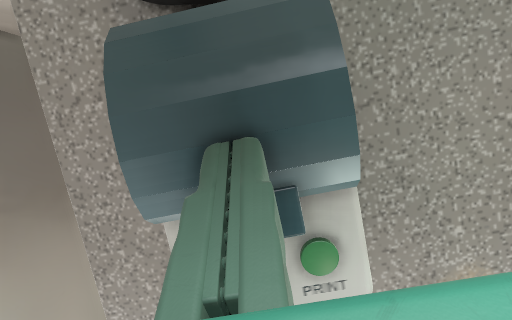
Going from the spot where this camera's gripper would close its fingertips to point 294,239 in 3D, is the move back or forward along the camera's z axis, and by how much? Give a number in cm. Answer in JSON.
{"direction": "forward", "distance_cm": 2.9}

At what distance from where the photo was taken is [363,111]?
0.781ft

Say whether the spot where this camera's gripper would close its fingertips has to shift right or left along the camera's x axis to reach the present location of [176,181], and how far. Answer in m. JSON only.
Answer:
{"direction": "left", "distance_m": 0.026}

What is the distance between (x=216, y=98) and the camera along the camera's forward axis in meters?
0.128

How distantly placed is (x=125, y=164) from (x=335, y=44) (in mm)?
100

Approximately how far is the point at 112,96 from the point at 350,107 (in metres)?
0.099

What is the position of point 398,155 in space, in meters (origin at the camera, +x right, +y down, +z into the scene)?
(0.110, -0.003, 0.242)

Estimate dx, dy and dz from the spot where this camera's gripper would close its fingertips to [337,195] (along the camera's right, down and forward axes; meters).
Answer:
(0.052, 0.028, 0.024)

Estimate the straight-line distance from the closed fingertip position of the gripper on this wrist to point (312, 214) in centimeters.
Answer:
6.1

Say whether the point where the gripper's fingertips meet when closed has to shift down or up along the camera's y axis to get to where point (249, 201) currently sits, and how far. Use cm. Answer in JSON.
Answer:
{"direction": "down", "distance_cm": 2.0}

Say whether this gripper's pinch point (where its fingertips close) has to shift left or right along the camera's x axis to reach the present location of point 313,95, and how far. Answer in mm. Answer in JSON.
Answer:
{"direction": "right", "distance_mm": 31}

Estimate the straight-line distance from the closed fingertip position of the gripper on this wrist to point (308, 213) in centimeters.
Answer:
5.9

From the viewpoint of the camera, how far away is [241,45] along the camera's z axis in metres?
0.130

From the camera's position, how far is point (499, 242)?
25.0cm

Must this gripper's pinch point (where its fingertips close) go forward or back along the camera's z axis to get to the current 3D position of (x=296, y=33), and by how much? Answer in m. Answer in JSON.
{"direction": "back", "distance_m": 0.018}

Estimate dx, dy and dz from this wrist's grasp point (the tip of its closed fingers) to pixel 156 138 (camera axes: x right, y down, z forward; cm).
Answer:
(-3.3, 0.0, -1.5)

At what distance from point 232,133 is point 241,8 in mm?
56

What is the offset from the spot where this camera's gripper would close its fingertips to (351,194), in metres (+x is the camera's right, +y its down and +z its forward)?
(0.060, 0.027, 0.024)

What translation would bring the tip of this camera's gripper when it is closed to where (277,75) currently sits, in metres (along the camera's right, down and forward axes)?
(0.017, -0.025, -0.019)

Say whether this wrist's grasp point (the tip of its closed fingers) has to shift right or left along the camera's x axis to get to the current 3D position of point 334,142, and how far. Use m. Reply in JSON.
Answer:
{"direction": "right", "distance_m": 0.041}
